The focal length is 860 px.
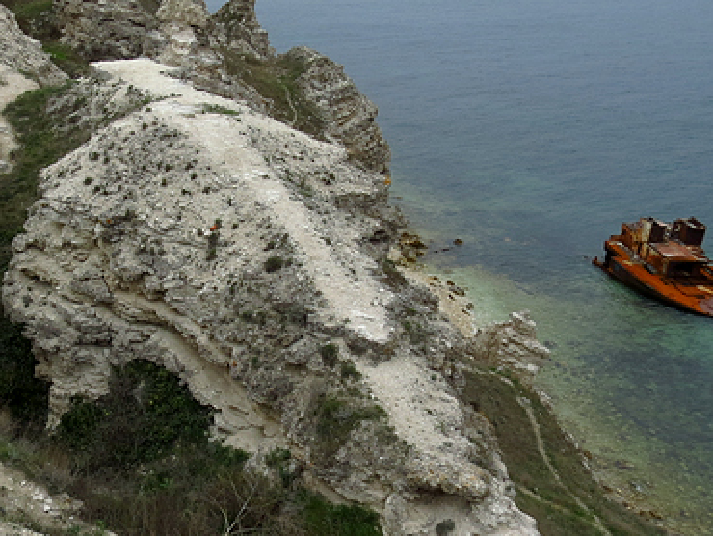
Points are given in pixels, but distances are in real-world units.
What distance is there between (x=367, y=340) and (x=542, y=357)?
18943 mm

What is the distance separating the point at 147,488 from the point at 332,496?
3.71 metres

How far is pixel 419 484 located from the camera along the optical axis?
1482cm

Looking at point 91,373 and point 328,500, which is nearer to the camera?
point 328,500

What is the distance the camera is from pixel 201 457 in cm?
1710

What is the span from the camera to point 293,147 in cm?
2219

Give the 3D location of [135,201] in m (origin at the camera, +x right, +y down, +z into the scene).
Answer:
(-5.17, -1.56, 19.55)

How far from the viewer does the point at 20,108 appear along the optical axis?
27290mm

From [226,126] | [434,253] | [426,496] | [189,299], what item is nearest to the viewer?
[426,496]

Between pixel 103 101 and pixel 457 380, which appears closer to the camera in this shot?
pixel 457 380

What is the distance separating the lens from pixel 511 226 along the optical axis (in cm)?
5013

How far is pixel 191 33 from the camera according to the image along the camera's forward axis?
3937 centimetres

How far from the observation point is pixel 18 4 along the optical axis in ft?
150

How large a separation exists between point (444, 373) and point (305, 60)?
32.0 meters

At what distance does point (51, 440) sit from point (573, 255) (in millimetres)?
33990

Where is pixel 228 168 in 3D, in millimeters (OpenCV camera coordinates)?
(-3004, -2323, 19751)

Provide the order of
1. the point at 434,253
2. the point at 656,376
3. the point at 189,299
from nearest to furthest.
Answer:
1. the point at 189,299
2. the point at 656,376
3. the point at 434,253

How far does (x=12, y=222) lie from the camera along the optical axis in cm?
2292

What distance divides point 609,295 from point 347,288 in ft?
92.5

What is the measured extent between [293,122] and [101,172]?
787 inches

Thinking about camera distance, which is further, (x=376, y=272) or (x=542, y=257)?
(x=542, y=257)

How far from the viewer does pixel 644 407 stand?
34.2 metres

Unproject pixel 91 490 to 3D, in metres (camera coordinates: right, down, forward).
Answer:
(-5.06, 4.26, 16.05)
